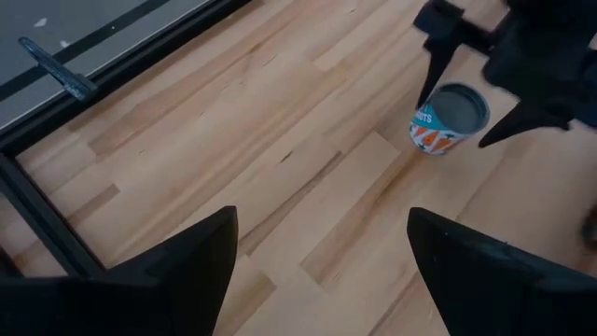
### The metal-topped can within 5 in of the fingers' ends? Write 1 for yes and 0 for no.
0

